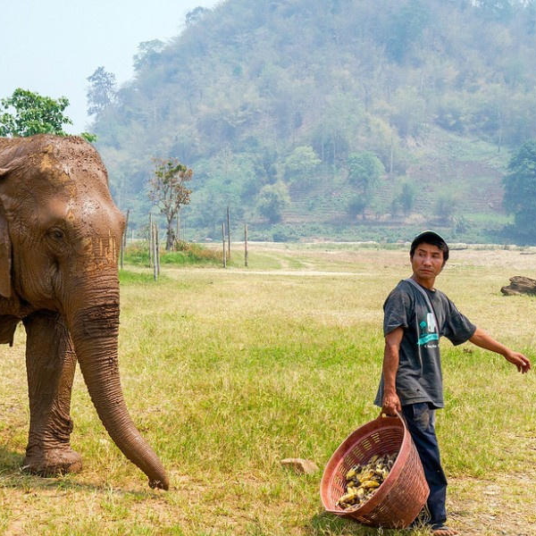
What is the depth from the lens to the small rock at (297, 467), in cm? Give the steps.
Opposite edges: (279, 462), (319, 469)
Actual span across the line of sight: about 33.8 cm
Span in the image = sqrt((319 - 279)^2 + (469 - 462)^2) = 41 px
Focal length: about 720 px
Distance from the camera = focal length * actual span / span in the image = 720 * 33.8 / 41 = 593.6 cm
